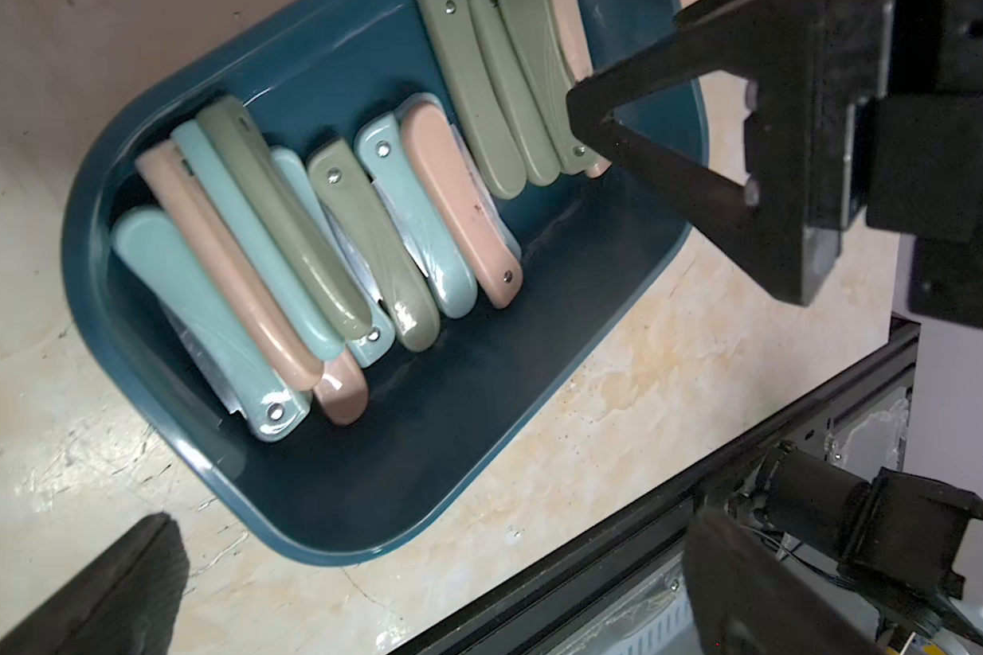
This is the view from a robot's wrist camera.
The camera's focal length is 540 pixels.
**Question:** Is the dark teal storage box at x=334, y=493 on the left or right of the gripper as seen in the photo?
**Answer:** left

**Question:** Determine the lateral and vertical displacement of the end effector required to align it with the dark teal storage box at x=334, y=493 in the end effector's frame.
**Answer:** left: 33 millimetres and down: 75 millimetres

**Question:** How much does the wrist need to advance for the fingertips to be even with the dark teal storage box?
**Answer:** around 75 millimetres

